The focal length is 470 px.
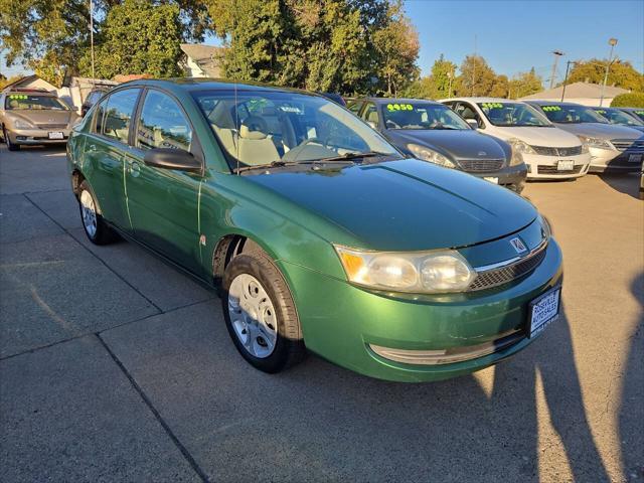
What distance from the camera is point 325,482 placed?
1.99 metres

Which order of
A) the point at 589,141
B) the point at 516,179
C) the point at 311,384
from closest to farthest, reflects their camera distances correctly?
the point at 311,384, the point at 516,179, the point at 589,141

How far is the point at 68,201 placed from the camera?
263 inches

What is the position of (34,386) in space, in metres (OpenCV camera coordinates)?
(-1.56, 0.79, 2.55)

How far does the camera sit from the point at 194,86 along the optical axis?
11.1ft

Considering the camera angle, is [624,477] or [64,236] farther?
[64,236]

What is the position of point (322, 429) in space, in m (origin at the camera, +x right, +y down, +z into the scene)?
(0.00, 0.92, 2.30)

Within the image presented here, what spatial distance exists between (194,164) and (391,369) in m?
1.70

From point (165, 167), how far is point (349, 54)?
25.7 meters

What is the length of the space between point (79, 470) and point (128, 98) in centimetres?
302

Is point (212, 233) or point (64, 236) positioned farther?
point (64, 236)

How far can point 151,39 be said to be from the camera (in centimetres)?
2942

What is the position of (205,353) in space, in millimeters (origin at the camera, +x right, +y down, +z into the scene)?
(-718, 693, 2902)

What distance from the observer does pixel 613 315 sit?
3.55 m

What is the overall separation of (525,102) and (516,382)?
31.0 feet

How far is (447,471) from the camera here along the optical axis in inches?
80.8

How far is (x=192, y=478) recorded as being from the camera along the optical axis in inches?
78.4

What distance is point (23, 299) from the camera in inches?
141

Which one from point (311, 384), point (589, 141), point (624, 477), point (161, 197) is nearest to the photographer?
point (624, 477)

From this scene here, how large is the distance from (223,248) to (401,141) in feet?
15.7

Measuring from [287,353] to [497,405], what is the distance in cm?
115

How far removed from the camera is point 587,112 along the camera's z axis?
11.5m

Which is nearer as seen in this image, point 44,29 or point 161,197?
point 161,197
